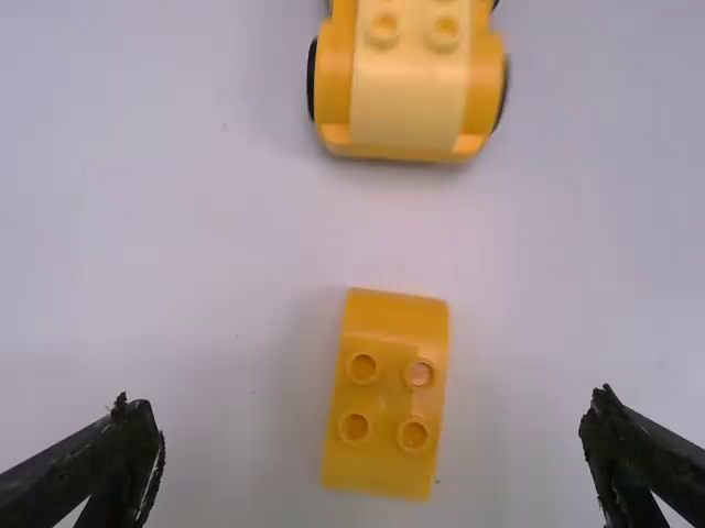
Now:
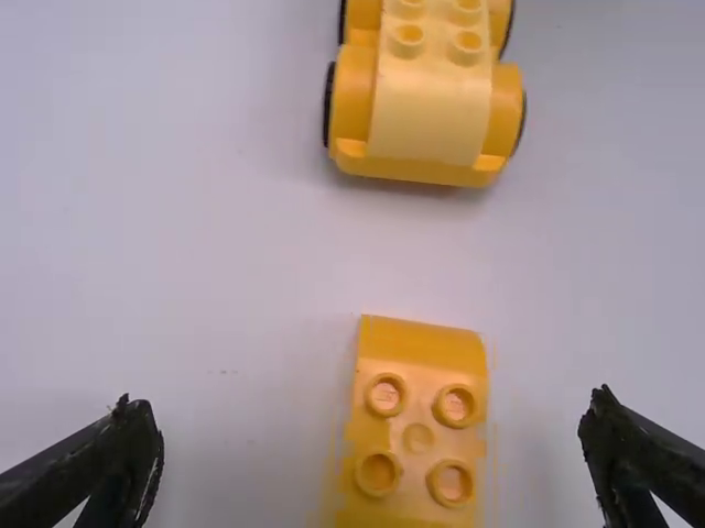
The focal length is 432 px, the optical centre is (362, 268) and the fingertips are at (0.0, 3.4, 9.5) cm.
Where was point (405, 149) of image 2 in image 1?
[385, 135]
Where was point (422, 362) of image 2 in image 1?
[393, 334]
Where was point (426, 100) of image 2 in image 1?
[402, 91]
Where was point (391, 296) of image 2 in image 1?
[377, 264]
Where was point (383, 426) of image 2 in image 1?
[359, 390]
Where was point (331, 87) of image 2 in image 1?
[313, 66]
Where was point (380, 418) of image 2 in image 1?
[357, 384]
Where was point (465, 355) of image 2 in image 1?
[430, 329]
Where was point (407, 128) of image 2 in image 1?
[385, 117]
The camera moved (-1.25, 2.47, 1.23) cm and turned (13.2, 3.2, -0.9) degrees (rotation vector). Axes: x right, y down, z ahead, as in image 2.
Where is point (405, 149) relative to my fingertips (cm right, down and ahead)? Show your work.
Same point in image 1: (385, 135)
Lens distortion: small
Without the rotation = (385, 135) rotated by (-13.2, -3.2, 0.9) degrees = (362, 239)
Shift in y = 239 - 149 = 90 px
Pixels from centre = 239 - 268 = -29 px
Depth = (focal length × move down - pixels from centre × move ahead) / shift = (432 × 2.47 - (-29) × 1.23) / 90 = (1067.04 - (-35.67)) / 90 = 1102.71 / 90 = 12.3 cm
Right of the camera = (x - centre x) × depth / focal length = (405 - 362) × 12.3 / 432 = 1.2 cm
Down from the camera = (y - centre y) × depth / focal length = (149 - 268) × 12.3 / 432 = -3.4 cm
From the fingertips = (right, down, depth) - fingertips = (1.2, -3.4, 12.3) - (0.0, 3.4, 9.5) = (1.2, -6.8, 2.8) cm
Between the fingers? no
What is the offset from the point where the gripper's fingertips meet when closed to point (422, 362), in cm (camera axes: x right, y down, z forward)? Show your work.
Same point in image 1: (393, 334)
Lens distortion: small
Without the rotation = (393, 334) rotated by (-13.2, -3.2, 0.9) degrees = (368, 442)
Shift in y = 442 - 362 = 80 px
Pixels from centre = 442 - 268 = 174 px
Depth = (focal length × move down - pixels from centre × move ahead) / shift = (432 × 2.47 - 174 × 1.23) / 80 = (1067.04 - 214.02) / 80 = 853.02 / 80 = 10.7 cm
Right of the camera = (x - centre x) × depth / focal length = (422 - 362) × 10.7 / 432 = 1.5 cm
Down from the camera = (y - centre y) × depth / focal length = (362 - 268) × 10.7 / 432 = 2.3 cm
From the fingertips = (right, down, depth) - fingertips = (1.5, 2.3, 10.7) - (0.0, 3.4, 9.5) = (1.5, -1.1, 1.2) cm
Between the fingers? no
